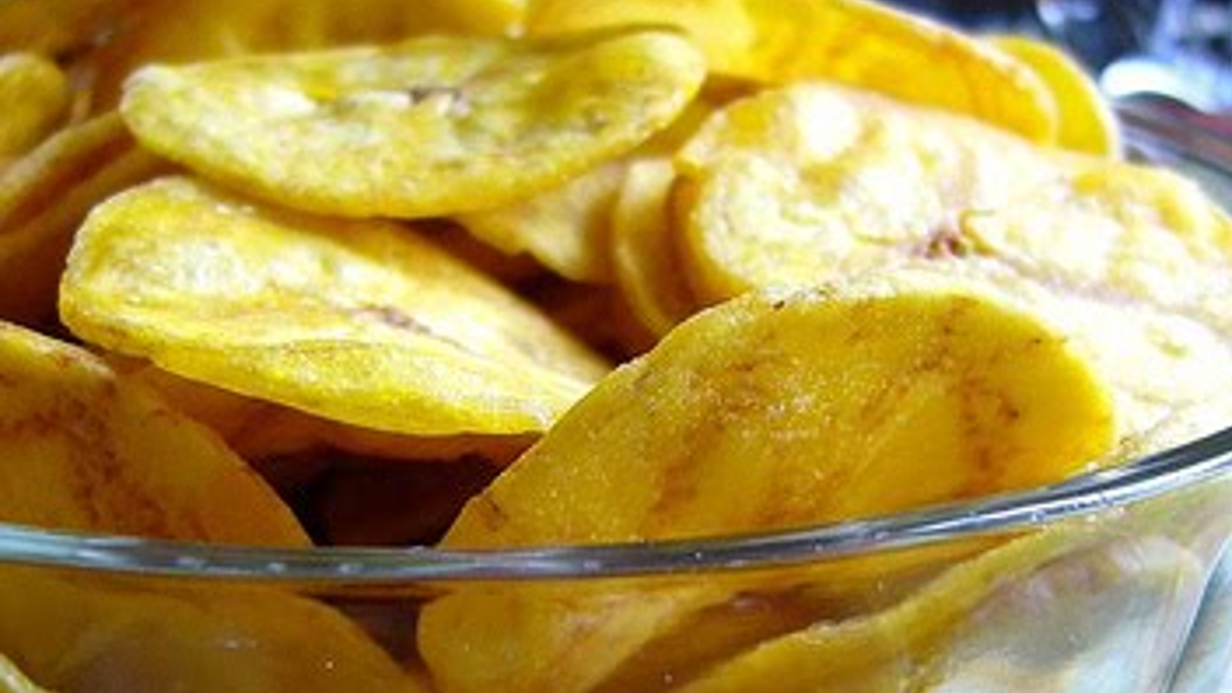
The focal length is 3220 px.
Measured from the camera, the farther of the point at x=652, y=103 and the point at x=1034, y=551 is the point at x=652, y=103.
The browned banana chip at pixel x=750, y=467 sits 299 mm from the camera.
From the viewpoint of this photo, the point at x=1100, y=425 is 308 mm away.
The estimated depth of the point at x=421, y=642 from the camera is 278 mm.
The vector from the point at x=421, y=642 to the browned banana chip at pixel x=750, y=467 has a length of 39 mm.
